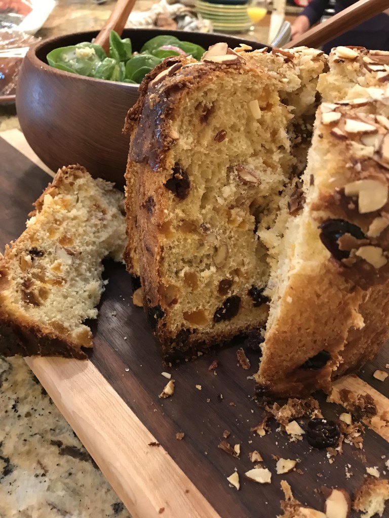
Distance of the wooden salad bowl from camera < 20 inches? no
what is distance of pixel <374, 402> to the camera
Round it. 21 inches
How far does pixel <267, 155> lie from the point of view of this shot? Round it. 21 inches
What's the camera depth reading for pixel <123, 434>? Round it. 19 inches
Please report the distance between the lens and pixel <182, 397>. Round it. 21 inches
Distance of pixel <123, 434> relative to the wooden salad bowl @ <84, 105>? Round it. 13 inches
